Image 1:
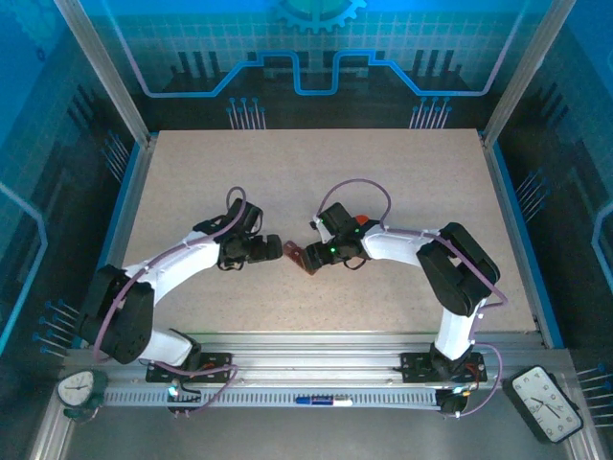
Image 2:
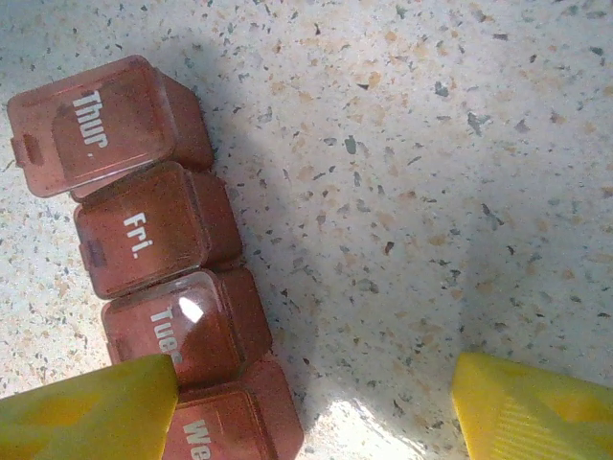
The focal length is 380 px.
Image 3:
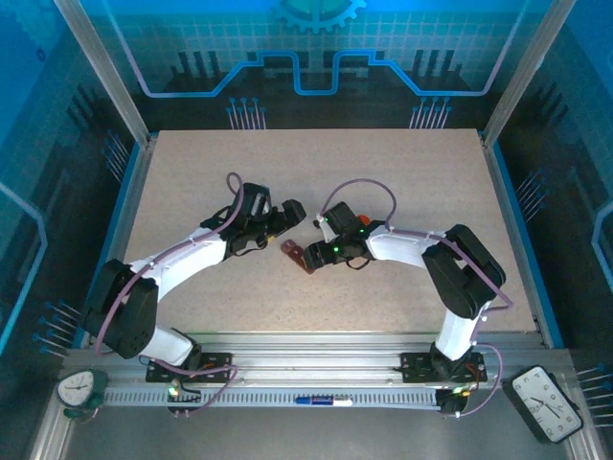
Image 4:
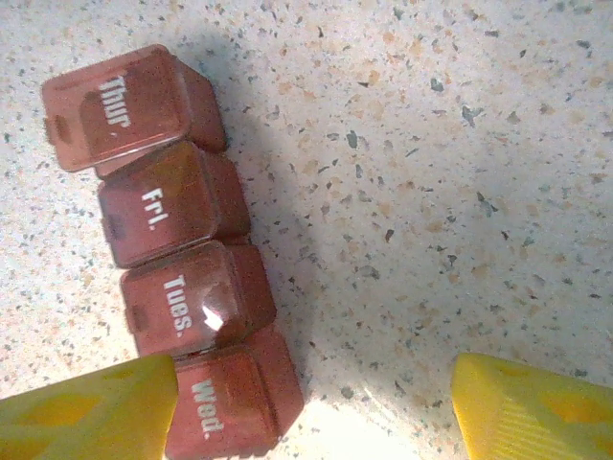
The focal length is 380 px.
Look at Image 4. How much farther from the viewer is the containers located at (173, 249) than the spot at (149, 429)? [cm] roughly 2.5 centimeters
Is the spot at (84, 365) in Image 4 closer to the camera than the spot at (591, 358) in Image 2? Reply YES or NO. NO
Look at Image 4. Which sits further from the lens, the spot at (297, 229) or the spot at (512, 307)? the spot at (297, 229)
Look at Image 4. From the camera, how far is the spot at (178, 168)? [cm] roughly 10.3 centimeters
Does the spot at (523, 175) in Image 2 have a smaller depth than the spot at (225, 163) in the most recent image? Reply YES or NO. YES
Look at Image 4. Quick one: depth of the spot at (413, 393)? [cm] roughly 10.4 centimeters
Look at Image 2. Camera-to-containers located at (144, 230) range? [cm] roughly 9.7 centimeters
